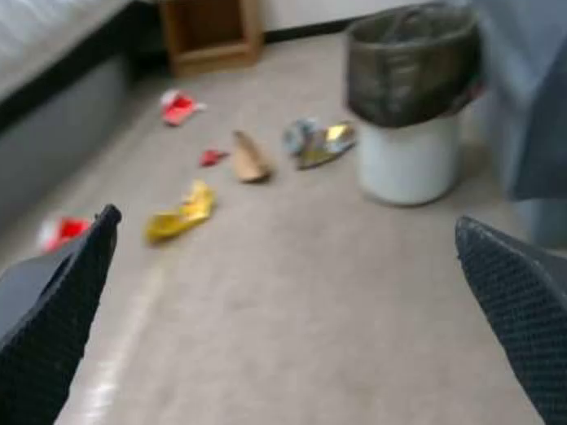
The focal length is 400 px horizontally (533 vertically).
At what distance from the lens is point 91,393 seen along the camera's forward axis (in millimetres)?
602

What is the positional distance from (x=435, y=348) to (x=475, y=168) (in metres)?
0.47

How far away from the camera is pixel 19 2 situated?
101.9cm

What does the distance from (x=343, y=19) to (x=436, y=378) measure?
1.72 m

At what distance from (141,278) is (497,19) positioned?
795 mm

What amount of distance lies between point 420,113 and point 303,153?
34.6cm

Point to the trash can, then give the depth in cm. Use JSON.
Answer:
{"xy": [408, 107], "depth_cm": 75.7}

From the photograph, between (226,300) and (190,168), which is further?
(190,168)

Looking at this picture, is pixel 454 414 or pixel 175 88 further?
pixel 175 88

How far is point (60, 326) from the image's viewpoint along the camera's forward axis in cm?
8.5

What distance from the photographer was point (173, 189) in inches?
41.84

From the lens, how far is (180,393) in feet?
1.91

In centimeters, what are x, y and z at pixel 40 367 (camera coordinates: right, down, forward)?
(-5.1, 2.4, 7.8)

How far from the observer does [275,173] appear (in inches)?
41.43

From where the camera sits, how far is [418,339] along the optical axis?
23.75 inches

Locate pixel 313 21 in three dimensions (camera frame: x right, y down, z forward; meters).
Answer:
(0.146, -0.722, 2.041)

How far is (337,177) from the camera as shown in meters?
0.99

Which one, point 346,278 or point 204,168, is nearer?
point 346,278
